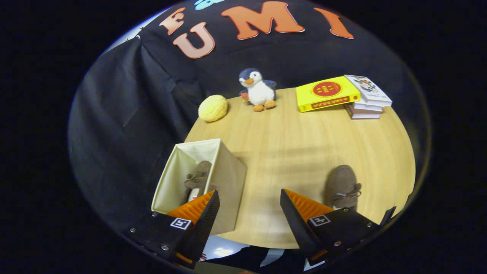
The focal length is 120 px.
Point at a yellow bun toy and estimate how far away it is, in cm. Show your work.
Location: (213, 108)
Edges: (198, 108), (228, 108)
Apparent size = 228 - 198 = 30 px
True size ≈ 15.1 cm
Distance from the camera = focal length × true size / apparent size = 120 × 15.1 / 30 = 60.4 cm
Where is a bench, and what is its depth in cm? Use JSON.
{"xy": [296, 152], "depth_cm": 37.0}
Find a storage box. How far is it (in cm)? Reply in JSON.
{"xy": [228, 185], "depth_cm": 27.3}
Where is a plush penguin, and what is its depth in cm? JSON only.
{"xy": [258, 90], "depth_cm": 50.1}
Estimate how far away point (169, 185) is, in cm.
29.9
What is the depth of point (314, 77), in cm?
53.8
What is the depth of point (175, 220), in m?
0.064
